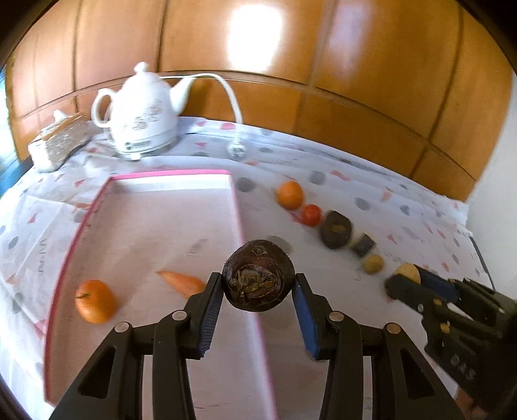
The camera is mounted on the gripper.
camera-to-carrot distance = 15.7cm.
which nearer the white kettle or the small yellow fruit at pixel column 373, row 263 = The small yellow fruit.
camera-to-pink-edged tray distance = 22.3cm.
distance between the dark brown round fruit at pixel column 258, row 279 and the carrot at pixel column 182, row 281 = 8.5cm.
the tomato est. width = 2.9cm.
